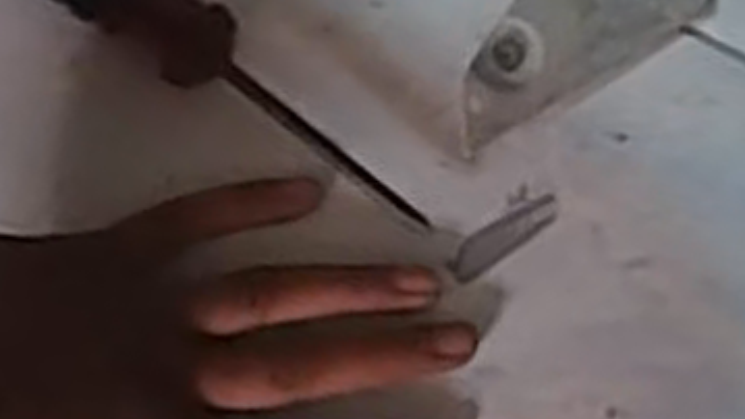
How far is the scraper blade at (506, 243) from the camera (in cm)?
55.4
